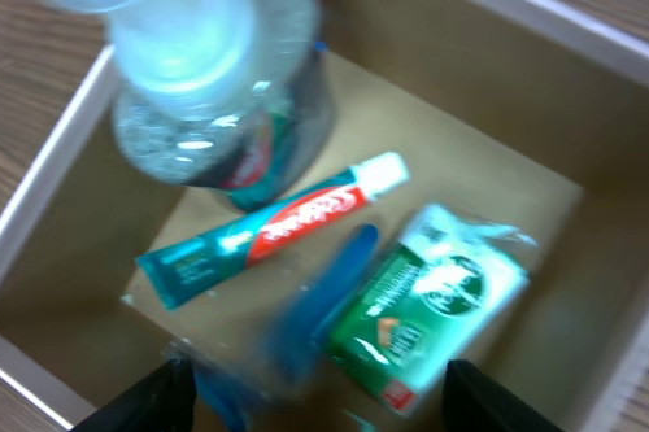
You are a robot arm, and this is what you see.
Which horizontal direction does the green floss packet take toward the small toothpaste tube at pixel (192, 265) in this image, right or left?
Answer: left
Does the green floss packet have a width larger than 10 centimeters? Reply YES or NO.
Answer: NO
